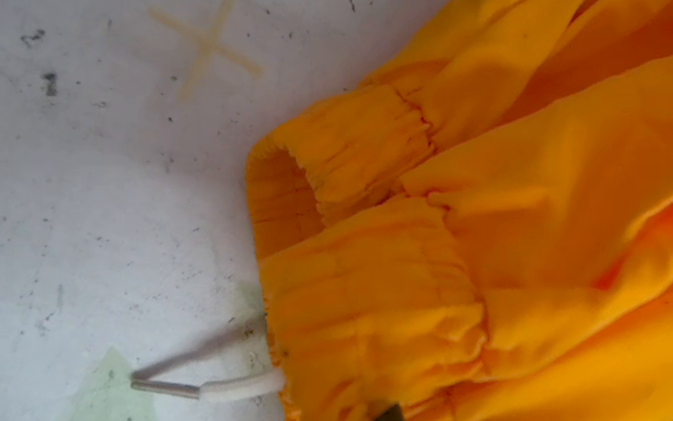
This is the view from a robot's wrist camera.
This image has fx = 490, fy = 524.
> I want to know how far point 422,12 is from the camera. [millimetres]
~158 mm
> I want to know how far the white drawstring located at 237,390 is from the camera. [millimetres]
~158 mm
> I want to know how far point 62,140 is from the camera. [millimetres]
~128 mm
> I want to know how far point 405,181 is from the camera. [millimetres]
~123 mm
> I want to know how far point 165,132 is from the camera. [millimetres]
~137 mm
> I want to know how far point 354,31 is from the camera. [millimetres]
~151 mm
